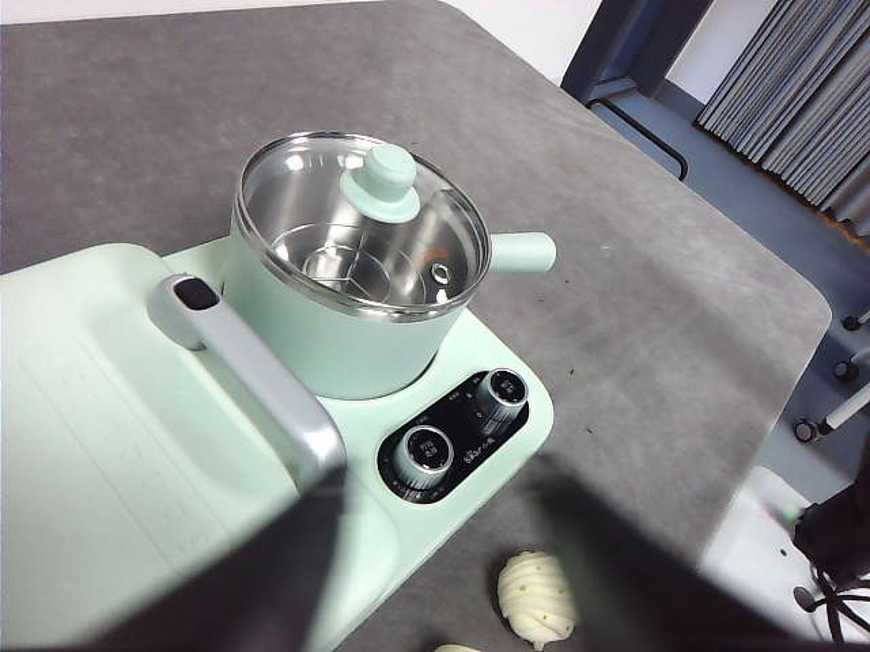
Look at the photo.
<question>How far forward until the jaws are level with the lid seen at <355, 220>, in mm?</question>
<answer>About 271 mm</answer>
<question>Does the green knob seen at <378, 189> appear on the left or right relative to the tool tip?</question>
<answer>Left</answer>
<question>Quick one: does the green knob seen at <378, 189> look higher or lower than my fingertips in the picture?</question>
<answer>Higher</answer>
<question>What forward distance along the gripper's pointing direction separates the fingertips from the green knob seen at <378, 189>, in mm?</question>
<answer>About 250 mm</answer>
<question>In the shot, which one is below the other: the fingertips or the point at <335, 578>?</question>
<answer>The point at <335, 578></answer>
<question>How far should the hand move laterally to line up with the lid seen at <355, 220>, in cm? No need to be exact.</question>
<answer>6 cm left</answer>
